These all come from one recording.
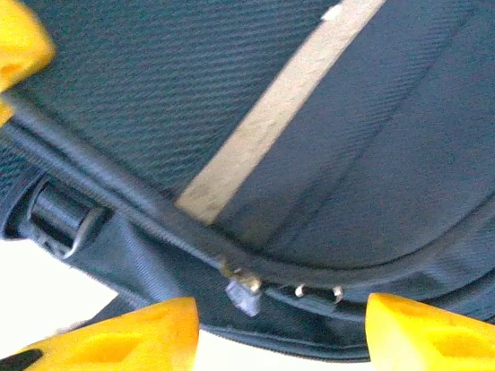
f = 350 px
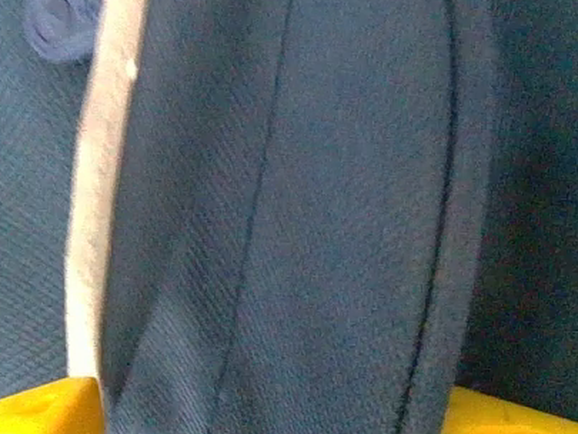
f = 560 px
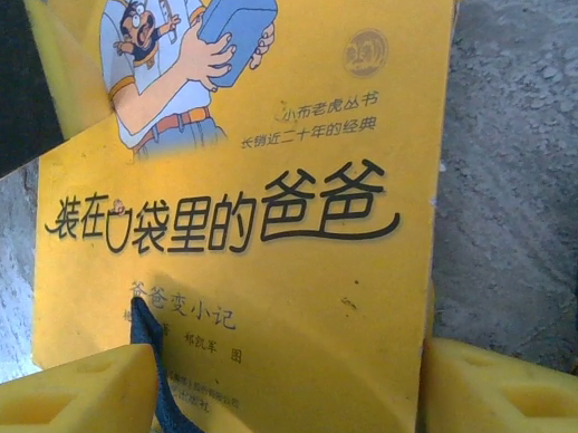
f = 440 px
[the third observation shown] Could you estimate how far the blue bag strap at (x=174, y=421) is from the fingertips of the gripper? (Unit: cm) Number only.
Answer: 2.9
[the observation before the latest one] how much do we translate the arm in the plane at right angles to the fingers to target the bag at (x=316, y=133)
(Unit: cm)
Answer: 1.1 to the right, 4.6 up
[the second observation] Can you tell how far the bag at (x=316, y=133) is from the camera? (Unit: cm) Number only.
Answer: 7.9
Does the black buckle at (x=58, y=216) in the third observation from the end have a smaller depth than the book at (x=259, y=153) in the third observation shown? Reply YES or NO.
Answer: NO
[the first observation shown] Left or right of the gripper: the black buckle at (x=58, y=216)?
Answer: left
